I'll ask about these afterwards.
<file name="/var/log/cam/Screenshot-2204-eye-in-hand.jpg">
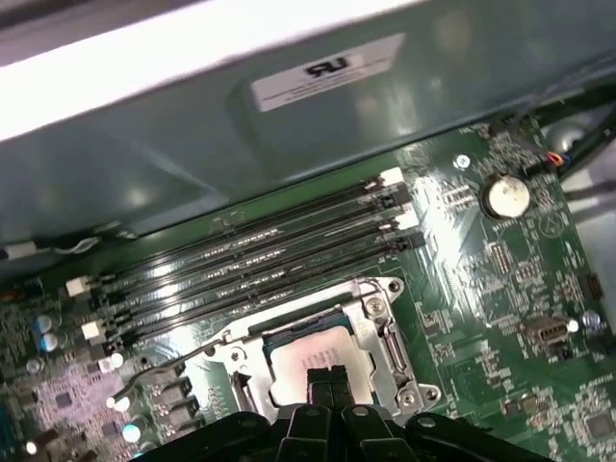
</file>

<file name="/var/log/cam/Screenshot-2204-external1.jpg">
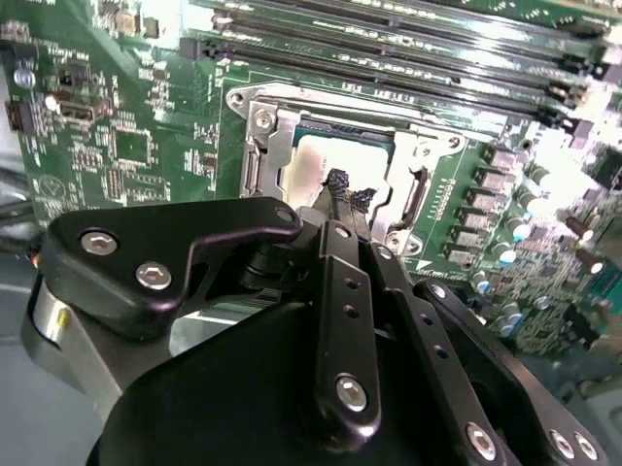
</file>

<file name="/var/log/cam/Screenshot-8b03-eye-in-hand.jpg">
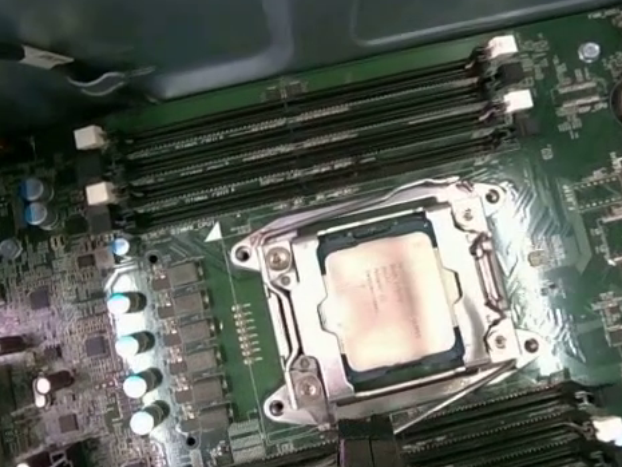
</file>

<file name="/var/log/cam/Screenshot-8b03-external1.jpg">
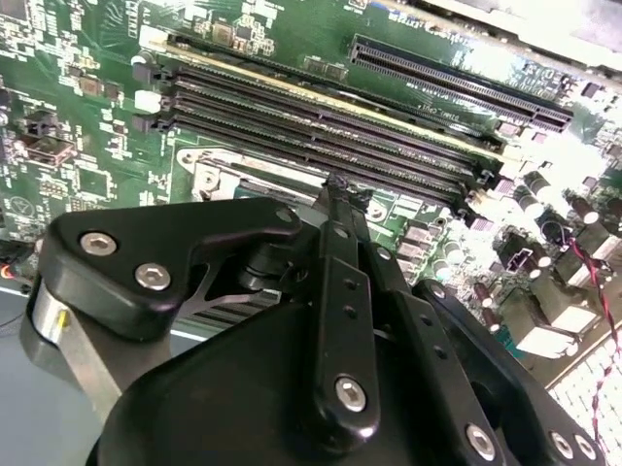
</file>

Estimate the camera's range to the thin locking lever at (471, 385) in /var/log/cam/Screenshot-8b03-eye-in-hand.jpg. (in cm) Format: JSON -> {"result_cm": 18.6}
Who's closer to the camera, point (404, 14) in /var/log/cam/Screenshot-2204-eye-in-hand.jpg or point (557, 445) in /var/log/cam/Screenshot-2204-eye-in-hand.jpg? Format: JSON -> {"result": "point (404, 14) in /var/log/cam/Screenshot-2204-eye-in-hand.jpg"}
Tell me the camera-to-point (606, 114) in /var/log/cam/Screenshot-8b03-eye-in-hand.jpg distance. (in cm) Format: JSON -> {"result_cm": 19.8}
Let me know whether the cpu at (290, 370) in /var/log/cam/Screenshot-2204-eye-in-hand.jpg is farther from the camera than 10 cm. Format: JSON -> {"result": true}
